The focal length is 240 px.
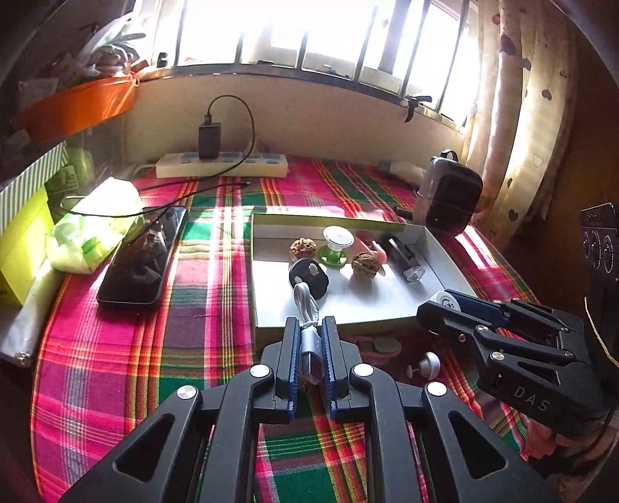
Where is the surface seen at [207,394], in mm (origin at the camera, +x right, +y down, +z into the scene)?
(-35, 45, 68)

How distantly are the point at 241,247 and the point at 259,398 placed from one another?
0.690ft

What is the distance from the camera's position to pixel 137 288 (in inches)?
7.18

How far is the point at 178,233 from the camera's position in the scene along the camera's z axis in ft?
0.812

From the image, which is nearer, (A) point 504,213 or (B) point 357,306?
(B) point 357,306

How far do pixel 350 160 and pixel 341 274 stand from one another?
0.429 meters

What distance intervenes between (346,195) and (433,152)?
1.349 ft

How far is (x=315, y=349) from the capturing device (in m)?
0.103

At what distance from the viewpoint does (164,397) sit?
0.130m

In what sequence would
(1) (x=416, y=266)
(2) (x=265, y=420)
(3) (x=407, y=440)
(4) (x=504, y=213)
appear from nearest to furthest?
(3) (x=407, y=440) < (2) (x=265, y=420) < (1) (x=416, y=266) < (4) (x=504, y=213)

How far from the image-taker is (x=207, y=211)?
0.305 metres

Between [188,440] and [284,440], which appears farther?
[284,440]

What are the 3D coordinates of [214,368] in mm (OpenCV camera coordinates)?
(-72, 80, 159)

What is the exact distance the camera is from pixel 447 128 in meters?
0.546

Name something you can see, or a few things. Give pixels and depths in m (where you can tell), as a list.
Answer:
- bottle [445,300]: 0.147 m
- phone [143,259]: 0.210 m
- green packet [93,228]
- shallow box [451,267]: 0.265 m
- silver-white cable [308,321]
- plaid cloth [116,368]: 0.131 m

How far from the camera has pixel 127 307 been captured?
16.7 centimetres

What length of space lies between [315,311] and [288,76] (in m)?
0.511

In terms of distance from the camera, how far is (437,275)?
0.289 m
